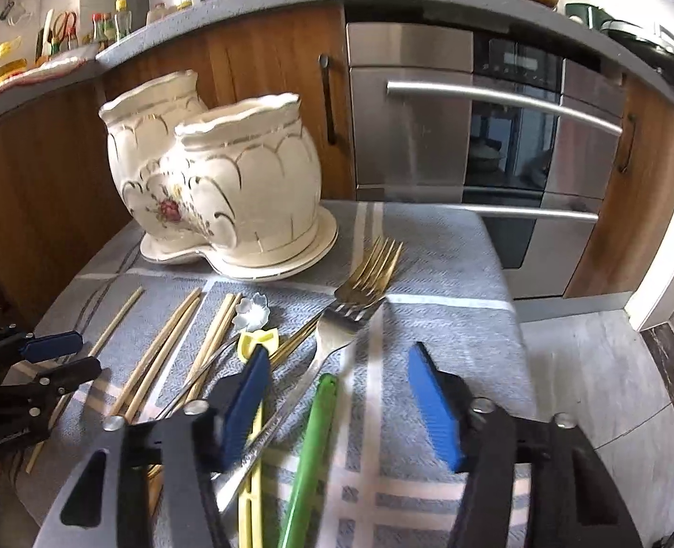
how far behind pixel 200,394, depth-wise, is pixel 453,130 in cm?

28.1

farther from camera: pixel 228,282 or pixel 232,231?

pixel 228,282

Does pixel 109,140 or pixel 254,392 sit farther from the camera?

pixel 109,140

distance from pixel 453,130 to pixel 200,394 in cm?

49.8

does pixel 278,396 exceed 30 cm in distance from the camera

no

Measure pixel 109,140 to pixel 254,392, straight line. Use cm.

20.7

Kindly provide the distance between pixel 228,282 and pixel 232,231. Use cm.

6.5

